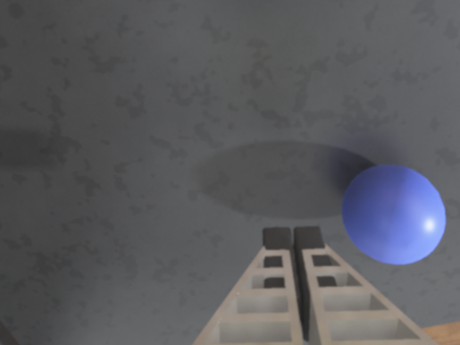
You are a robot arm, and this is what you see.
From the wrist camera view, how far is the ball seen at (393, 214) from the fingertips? 45 mm
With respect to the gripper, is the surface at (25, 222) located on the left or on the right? left
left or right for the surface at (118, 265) left
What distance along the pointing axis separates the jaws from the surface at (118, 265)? 54 mm
